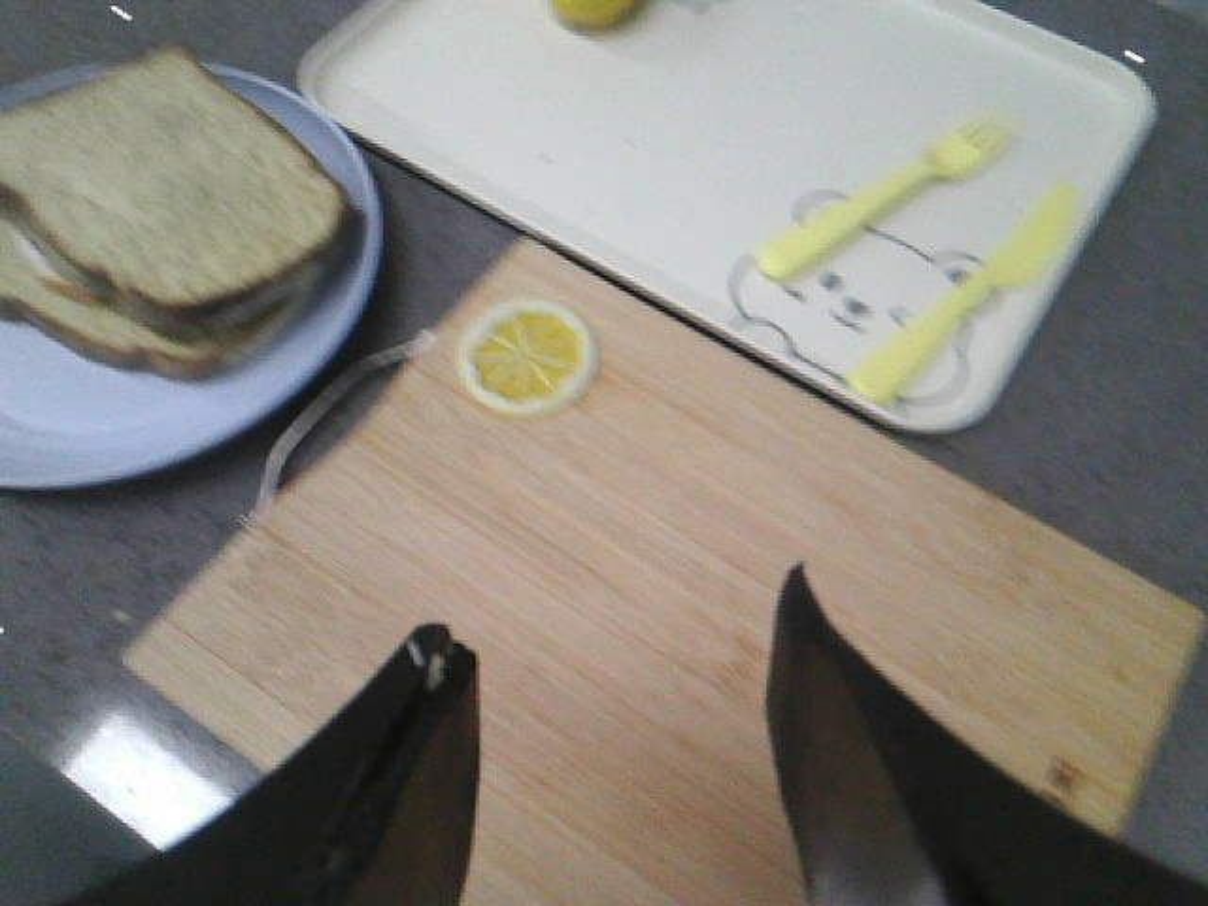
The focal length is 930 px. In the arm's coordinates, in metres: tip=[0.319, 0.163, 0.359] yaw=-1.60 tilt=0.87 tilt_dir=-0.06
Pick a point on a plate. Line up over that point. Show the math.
Plate: pixel (82, 423)
Where the gripper would land: (599, 857)
Offset right in the image ≈ -0.212 m
Offset up in the image ≈ 0.167 m
Image right, in the arm's axes = (cos(yaw), sin(yaw)) = (cos(-1.60), sin(-1.60)) = (-0.029, -1.000)
Image up, in the arm's axes = (-sin(yaw), cos(yaw)) = (1.000, -0.029)
Move = offset right × image right + offset up × image up = -0.212 × (-0.029, -1.000) + 0.167 × (1.000, -0.029) = (0.173, 0.207) m
Target = tip + move = (0.319, 0.163) + (0.173, 0.207) = (0.492, 0.370) m
Length of the move = √(0.173² + 0.207²) = 0.270 m
Lined up to begin with (within 0.02 m)? 0.270 ≥ 0.02, so no
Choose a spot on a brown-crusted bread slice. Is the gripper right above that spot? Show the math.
Brown-crusted bread slice: pixel (174, 199)
Where the gripper would land: (599, 857)
Offset right in the image ≈ -0.169 m
Offset up in the image ≈ 0.240 m
Image right, in the arm's axes = (cos(yaw), sin(yaw)) = (cos(-1.60), sin(-1.60)) = (-0.029, -1.000)
Image up, in the arm's axes = (-sin(yaw), cos(yaw)) = (1.000, -0.029)
Move = offset right × image right + offset up × image up = -0.169 × (-0.029, -1.000) + 0.240 × (1.000, -0.029) = (0.245, 0.162) m
Target = tip + move = (0.319, 0.163) + (0.245, 0.162) = (0.564, 0.325) m
Length of the move = √(0.245² + 0.162²) = 0.294 m
Lined up (within 0.02 m)? 0.294 ≥ 0.02, so no
